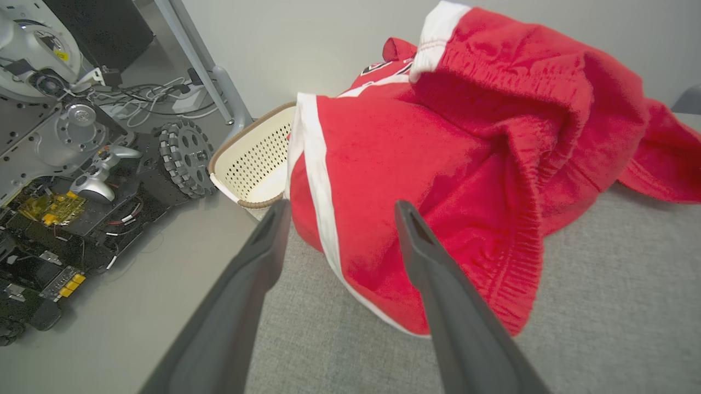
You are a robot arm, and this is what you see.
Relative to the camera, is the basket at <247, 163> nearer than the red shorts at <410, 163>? no
